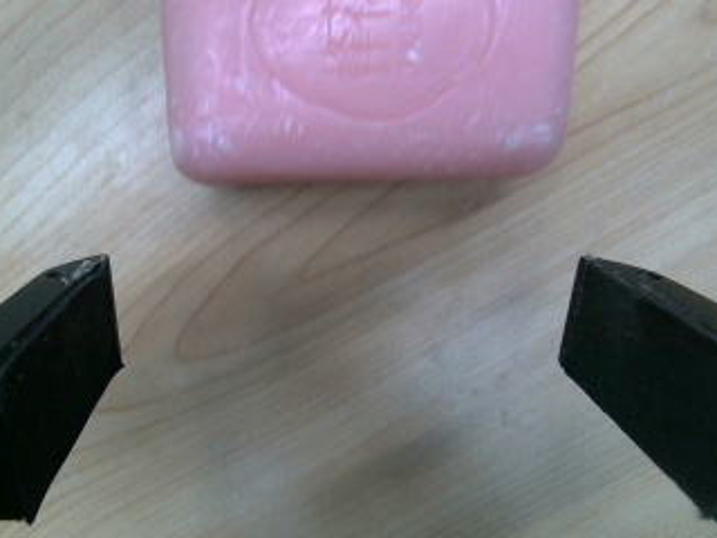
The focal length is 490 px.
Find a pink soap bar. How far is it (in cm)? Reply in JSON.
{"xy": [330, 90], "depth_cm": 8.7}
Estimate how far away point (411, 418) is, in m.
0.128
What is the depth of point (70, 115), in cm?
11.7
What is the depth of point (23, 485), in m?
0.063
